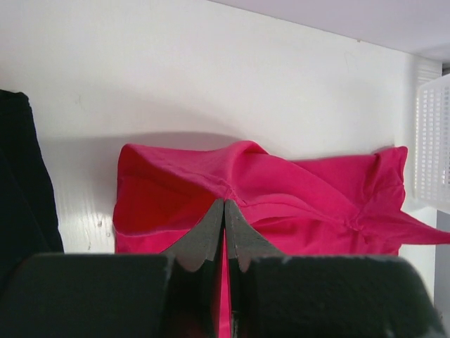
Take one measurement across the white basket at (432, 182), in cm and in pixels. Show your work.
Actual span ≈ 27.5 cm
Edge pixels: (432, 81), (432, 205)
Span in pixels = 205 - 81 = 124 px
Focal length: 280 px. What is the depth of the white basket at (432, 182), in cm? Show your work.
Depth = focal length × actual span / span in pixels = 280 × 27.5 / 124 = 62.1 cm
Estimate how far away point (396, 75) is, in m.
0.569
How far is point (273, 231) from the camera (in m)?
0.393
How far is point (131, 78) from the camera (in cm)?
27.1
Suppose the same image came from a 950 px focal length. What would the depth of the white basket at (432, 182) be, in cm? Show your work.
Depth = focal length × actual span / span in pixels = 950 × 27.5 / 124 = 210.7 cm
